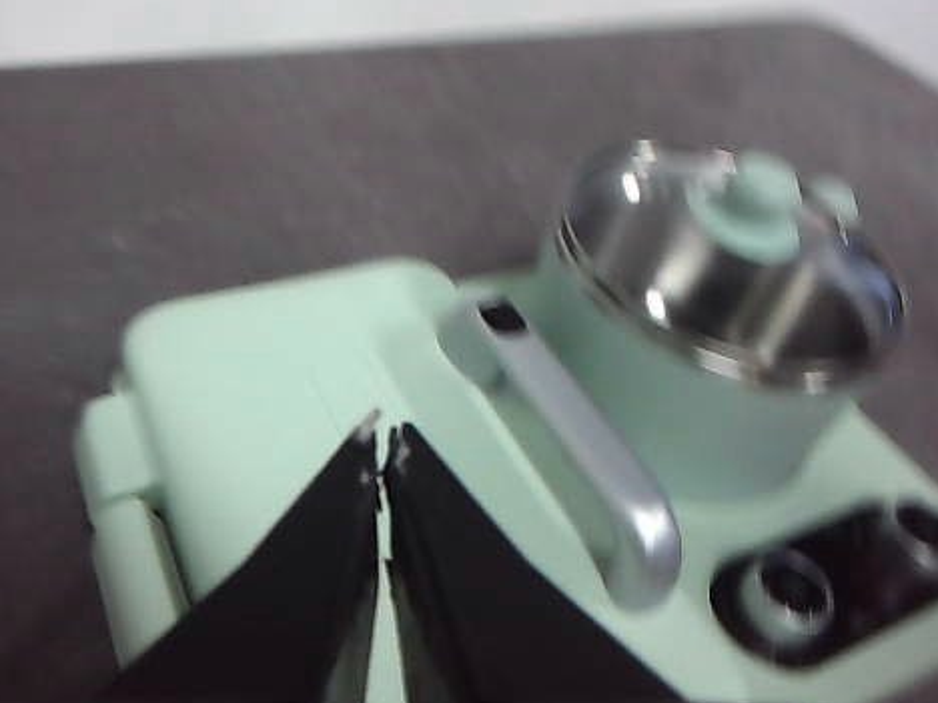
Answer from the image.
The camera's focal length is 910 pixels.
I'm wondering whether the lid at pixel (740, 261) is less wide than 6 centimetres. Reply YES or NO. NO.
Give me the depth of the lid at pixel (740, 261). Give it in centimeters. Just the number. 40.9
